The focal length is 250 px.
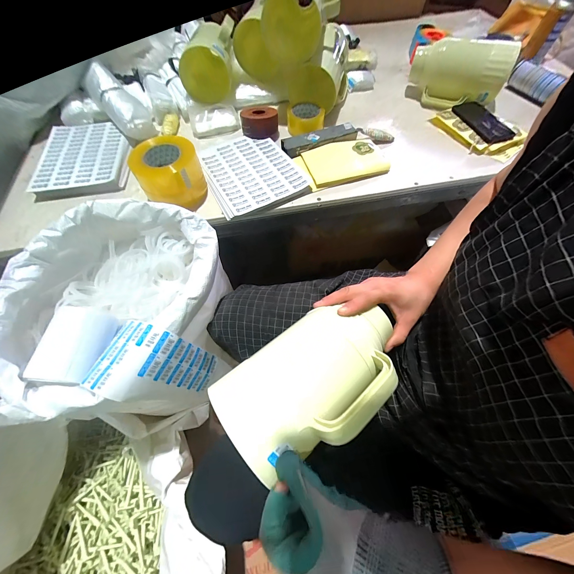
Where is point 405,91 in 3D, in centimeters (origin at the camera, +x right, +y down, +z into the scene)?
(36.9, -60.8, 77.5)

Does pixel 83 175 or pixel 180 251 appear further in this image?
pixel 83 175

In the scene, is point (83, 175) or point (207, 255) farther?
point (83, 175)

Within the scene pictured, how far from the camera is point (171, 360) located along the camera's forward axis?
15.67 inches

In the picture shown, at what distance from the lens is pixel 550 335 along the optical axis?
18.7 cm

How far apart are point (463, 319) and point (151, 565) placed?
0.885 metres

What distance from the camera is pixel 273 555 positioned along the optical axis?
0.711 ft

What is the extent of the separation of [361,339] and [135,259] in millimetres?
449

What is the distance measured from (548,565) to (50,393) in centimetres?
60.6

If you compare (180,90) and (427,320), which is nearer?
(427,320)

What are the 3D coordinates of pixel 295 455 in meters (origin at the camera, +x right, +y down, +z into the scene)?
(0.009, 0.174, 0.256)

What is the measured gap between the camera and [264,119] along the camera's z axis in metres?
0.659

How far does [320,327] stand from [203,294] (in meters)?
0.210

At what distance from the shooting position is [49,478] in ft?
2.093

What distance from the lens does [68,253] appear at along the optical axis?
0.509 metres

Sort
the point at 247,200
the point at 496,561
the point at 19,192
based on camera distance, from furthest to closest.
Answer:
the point at 19,192
the point at 247,200
the point at 496,561

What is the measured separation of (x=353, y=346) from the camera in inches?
12.60

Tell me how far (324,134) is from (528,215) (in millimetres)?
558

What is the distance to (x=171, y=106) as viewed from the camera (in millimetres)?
748

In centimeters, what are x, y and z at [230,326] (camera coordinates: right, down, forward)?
(-10.3, 7.2, 45.7)

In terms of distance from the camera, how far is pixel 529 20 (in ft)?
2.817

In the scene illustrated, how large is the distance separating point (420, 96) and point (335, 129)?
1.121ft

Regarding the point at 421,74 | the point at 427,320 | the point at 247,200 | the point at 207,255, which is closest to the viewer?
the point at 427,320
